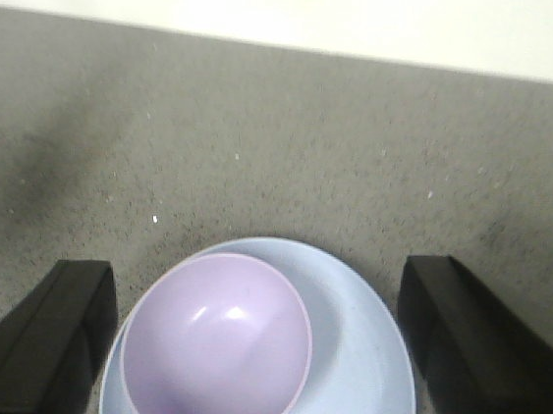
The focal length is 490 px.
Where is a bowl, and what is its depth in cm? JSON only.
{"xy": [219, 333], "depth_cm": 38.7}
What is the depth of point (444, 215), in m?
0.448
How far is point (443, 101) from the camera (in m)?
0.536
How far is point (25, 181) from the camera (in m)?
0.531
